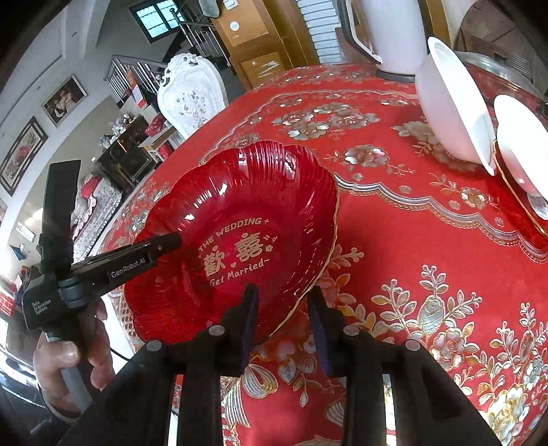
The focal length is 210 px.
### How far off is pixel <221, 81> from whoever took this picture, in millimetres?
Looks like 637 mm.

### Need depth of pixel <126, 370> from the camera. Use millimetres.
About 49 mm.

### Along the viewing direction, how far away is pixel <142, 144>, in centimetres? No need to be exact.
Around 220 cm.

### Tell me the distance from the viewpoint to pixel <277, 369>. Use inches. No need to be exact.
5 in from the camera.

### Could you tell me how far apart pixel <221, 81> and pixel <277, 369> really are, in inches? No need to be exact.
35 in

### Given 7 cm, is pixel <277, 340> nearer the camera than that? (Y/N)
N

